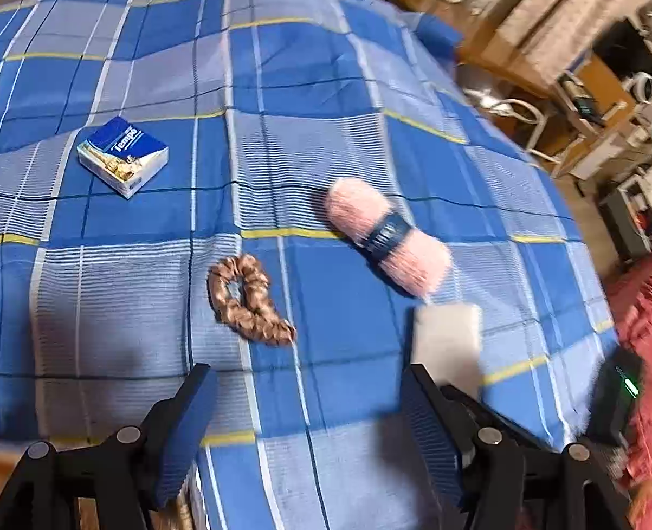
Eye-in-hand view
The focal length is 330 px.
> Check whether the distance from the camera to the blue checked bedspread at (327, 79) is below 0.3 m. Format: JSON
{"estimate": false}
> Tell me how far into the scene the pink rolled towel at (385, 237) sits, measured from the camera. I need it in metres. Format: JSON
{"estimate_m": 0.272}
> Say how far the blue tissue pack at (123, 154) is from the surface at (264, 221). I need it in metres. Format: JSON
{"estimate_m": 0.136}
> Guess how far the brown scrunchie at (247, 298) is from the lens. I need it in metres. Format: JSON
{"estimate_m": 0.233}
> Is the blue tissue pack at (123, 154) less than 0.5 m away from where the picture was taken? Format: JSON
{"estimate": true}
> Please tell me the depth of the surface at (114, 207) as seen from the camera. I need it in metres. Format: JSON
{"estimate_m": 0.235}
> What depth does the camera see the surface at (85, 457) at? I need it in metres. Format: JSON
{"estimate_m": 0.059}
